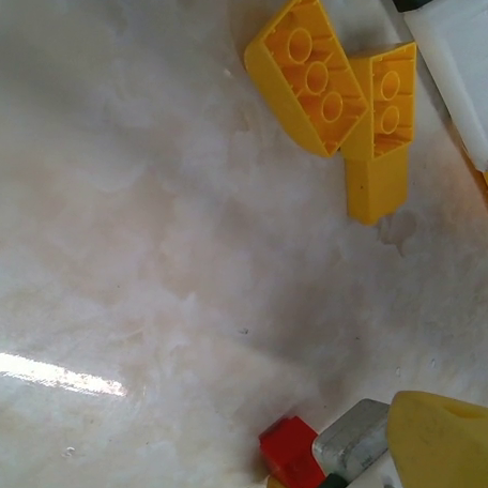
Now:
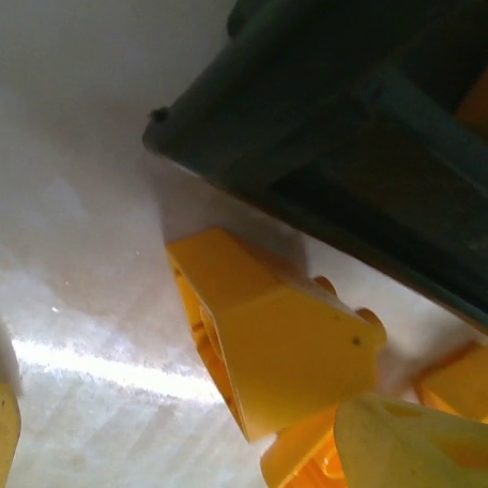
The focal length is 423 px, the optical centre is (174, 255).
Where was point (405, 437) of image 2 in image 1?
on the gripper
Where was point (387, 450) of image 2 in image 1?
on the gripper
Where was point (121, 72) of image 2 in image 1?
out of view
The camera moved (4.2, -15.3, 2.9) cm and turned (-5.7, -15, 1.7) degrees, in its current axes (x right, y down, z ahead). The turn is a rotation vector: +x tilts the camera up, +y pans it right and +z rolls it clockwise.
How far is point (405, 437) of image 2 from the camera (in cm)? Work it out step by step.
Same point in image 1: it moves with the camera, so can't triangulate
Depth ≈ 6.9 cm
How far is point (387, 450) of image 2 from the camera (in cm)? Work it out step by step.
Same point in image 1: it moves with the camera, so can't triangulate
Depth ≈ 7.3 cm
